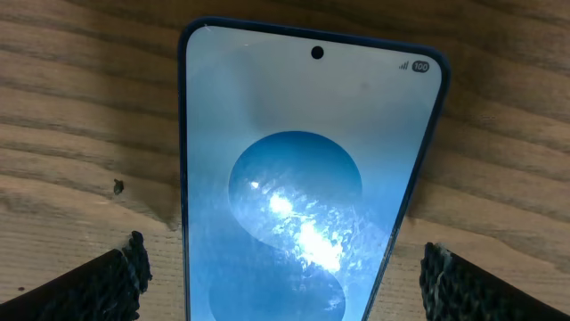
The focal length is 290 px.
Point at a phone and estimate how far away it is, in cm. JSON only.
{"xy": [312, 103], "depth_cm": 8.3}
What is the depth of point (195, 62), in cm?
7.9
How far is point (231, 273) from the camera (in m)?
0.11
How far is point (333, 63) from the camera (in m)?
0.08
